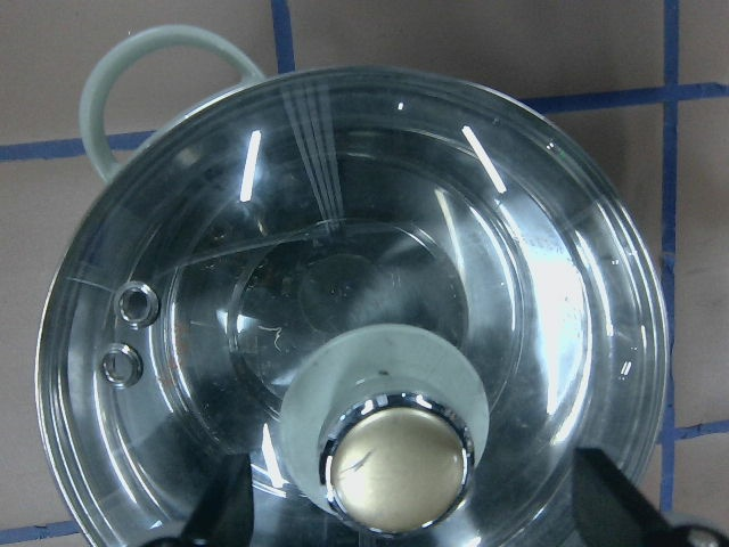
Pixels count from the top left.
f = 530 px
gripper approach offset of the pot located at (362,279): 0.14 metres.
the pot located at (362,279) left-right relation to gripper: Left.
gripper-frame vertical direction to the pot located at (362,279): Up.
